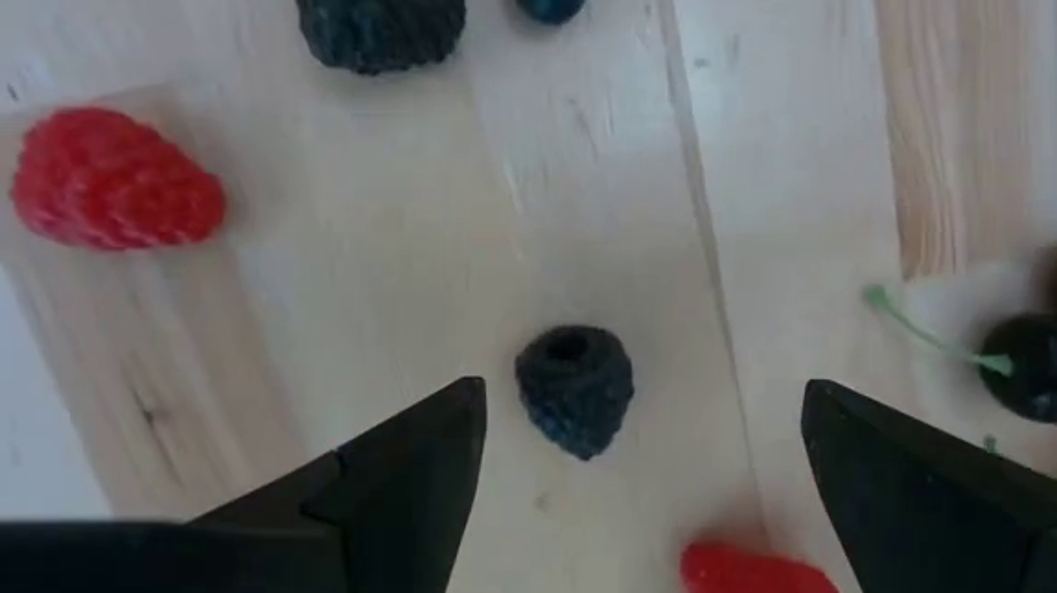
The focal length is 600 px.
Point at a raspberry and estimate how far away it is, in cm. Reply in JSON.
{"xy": [113, 194], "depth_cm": 9.2}
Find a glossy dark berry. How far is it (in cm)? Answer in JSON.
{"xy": [575, 372], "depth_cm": 11.1}
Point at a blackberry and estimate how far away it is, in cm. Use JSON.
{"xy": [382, 13], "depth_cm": 9.4}
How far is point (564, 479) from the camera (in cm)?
13.3
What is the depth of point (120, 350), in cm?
11.4
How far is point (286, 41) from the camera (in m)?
0.11
